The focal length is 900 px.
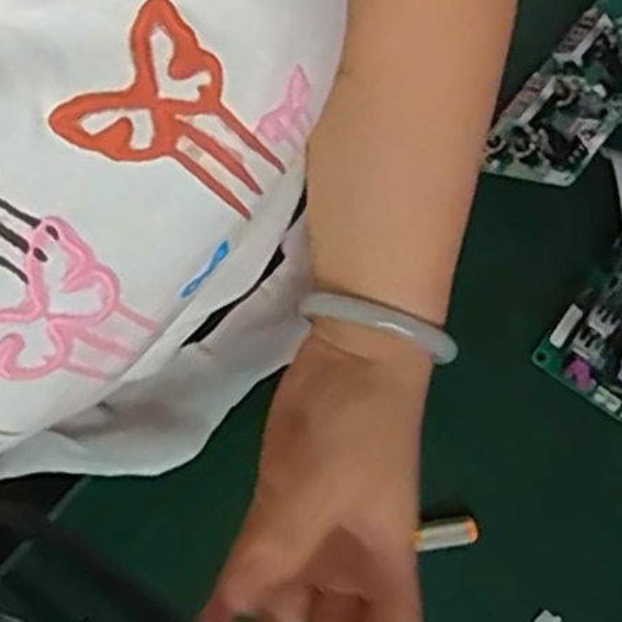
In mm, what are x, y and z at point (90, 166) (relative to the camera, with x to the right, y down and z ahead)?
(-55, -37, 227)

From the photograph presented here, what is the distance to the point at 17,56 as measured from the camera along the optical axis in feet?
0.668

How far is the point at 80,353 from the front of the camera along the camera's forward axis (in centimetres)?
25.4

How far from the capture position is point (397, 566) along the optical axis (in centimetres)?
33.8

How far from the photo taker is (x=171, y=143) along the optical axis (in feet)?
0.769

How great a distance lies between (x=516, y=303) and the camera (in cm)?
57.6

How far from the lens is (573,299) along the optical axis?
56.2 cm

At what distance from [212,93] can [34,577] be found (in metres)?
0.417

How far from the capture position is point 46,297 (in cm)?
23.8

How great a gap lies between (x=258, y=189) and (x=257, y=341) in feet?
0.674

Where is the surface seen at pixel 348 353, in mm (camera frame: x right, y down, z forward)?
(15, 16, 350)

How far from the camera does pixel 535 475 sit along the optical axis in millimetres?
578

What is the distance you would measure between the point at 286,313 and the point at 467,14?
0.584 feet

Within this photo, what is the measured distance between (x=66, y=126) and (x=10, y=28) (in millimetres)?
25

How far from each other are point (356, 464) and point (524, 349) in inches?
11.13

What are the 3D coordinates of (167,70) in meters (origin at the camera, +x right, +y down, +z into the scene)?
(-0.035, -0.059, 0.220)

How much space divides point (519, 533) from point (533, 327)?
0.133m

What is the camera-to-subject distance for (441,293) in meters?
0.359
